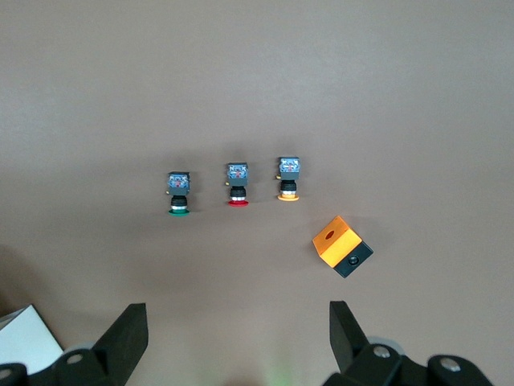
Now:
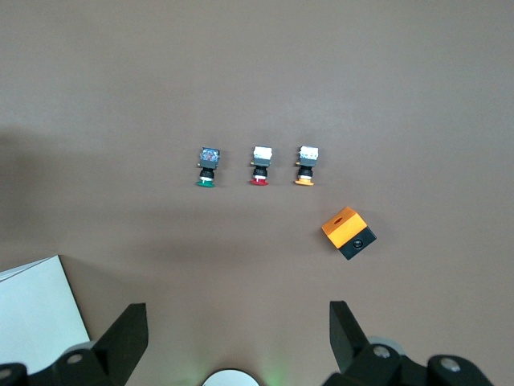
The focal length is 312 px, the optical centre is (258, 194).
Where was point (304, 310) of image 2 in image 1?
[304, 324]
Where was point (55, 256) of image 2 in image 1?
[29, 306]
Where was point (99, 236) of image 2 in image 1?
[73, 278]
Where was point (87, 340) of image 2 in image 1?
hidden
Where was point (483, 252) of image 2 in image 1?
[486, 243]
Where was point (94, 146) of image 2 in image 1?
[46, 185]
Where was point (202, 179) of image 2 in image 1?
[174, 209]
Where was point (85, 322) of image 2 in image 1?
hidden
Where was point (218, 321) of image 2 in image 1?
[215, 345]
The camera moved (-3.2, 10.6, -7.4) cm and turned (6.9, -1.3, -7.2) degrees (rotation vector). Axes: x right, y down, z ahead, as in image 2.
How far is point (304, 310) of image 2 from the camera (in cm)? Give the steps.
Same point in image 1: (304, 324)
Lens distortion: small
Corrected for the turn = (304, 324) rotated by (-6.9, 1.3, 7.2) degrees = (294, 377)
Parallax in y = 377 − 310 = 67 px
Pixels from centre = 377 − 194 = 183 px
Depth = (focal length × move down − pixels from centre × move ahead) / parallax = (312 × 10.6 − 183 × (-7.4)) / 67 = (3307.2 − (-1354.2)) / 67 = 4661.4 / 67 = 69.6 cm
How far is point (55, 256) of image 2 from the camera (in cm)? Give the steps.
Same point in image 1: (29, 306)
Lens distortion: small
Corrected for the turn = (29, 306) rotated by (-6.9, 1.3, 7.2) degrees = (15, 317)
Parallax in y = 317 − 256 = 61 px
Pixels from centre = 317 − 194 = 123 px
Depth = (focal length × move down − pixels from centre × move ahead) / parallax = (312 × 10.6 − 123 × (-7.4)) / 61 = (3307.2 − (-910.2)) / 61 = 4217.4 / 61 = 69.1 cm
